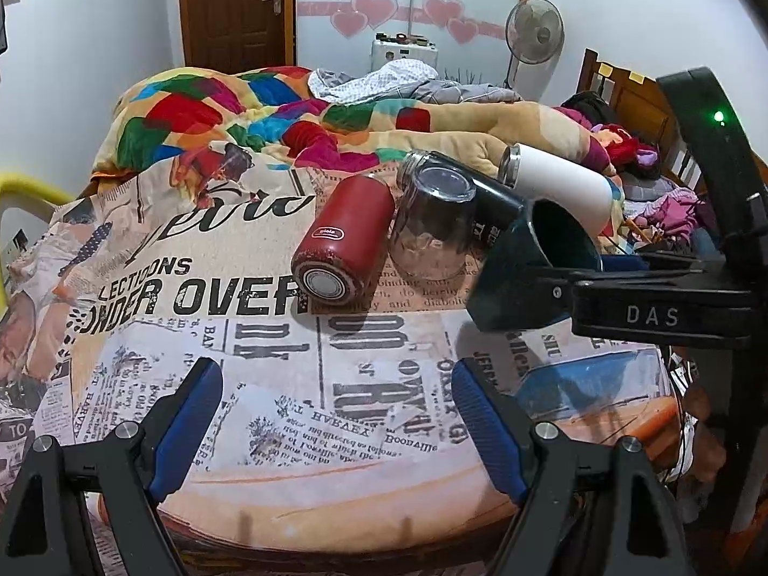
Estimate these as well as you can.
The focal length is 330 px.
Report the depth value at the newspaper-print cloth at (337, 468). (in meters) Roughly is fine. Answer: Close to 0.18 meters.
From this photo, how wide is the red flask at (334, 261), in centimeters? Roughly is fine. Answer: 6 centimeters or so.
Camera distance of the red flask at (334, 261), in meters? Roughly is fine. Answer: Roughly 0.23 meters from the viewpoint.
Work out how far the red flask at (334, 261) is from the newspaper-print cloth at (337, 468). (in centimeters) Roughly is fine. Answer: The distance is about 14 centimeters.
